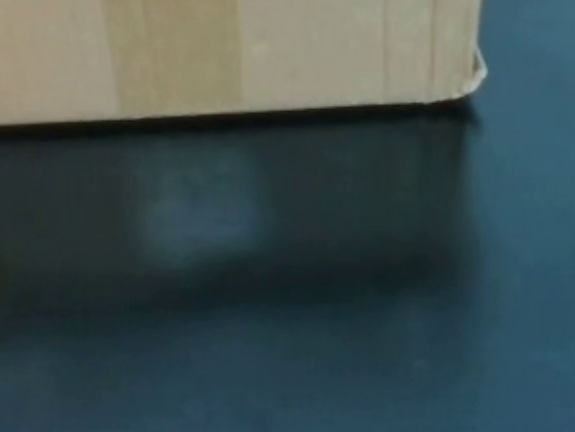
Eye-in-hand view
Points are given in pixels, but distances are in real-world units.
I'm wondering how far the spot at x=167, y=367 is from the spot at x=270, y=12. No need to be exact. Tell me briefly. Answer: About 0.15 m.
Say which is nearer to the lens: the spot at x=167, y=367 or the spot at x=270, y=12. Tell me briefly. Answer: The spot at x=167, y=367, I think.
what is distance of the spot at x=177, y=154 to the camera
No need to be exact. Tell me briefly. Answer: Approximately 0.48 m.
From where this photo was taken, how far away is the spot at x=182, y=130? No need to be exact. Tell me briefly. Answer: Somewhere near 0.49 m.
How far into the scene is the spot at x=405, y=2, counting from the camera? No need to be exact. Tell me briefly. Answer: 0.46 m from the camera.
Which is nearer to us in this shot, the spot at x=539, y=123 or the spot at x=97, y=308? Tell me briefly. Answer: The spot at x=97, y=308.
